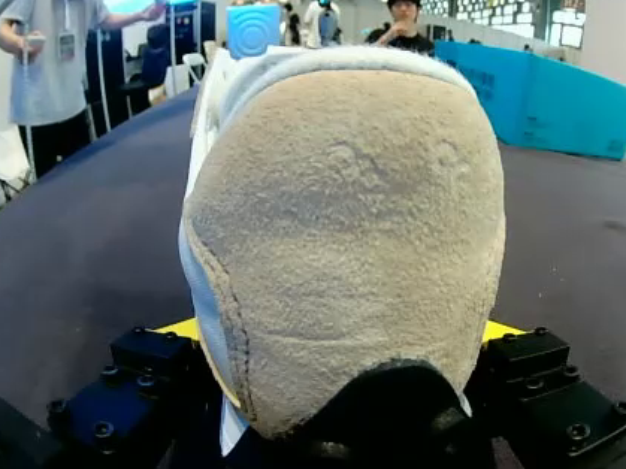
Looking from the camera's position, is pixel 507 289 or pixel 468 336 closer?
pixel 468 336

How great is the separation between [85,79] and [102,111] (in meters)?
0.339

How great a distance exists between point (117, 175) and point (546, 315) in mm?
392

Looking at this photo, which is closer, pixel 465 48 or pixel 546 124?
pixel 546 124

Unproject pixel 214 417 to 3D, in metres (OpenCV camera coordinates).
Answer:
(-0.033, 0.059, 0.086)

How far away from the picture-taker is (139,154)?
34.2 cm

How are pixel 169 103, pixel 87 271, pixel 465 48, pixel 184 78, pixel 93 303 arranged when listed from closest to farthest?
pixel 93 303, pixel 87 271, pixel 465 48, pixel 169 103, pixel 184 78

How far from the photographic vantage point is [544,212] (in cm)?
22.2

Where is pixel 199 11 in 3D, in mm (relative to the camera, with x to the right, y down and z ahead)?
(-1796, -3228, 3588)

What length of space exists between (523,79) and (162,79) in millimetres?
3075

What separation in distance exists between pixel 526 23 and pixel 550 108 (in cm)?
645.9

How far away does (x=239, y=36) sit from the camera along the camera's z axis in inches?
106.40

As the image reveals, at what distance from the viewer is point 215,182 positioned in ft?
0.188

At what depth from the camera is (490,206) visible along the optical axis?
57 millimetres

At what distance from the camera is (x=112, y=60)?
2.120m

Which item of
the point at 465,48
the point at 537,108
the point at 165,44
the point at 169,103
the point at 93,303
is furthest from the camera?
the point at 165,44

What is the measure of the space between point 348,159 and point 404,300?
28 mm

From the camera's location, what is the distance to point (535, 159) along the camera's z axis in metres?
0.327

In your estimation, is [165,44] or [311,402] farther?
[165,44]

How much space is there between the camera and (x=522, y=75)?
12.23 inches

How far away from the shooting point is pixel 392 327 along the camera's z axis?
0.186ft

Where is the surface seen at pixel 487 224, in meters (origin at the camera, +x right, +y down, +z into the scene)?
(0.036, -0.001, 0.058)

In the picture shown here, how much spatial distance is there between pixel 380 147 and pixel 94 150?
474 millimetres
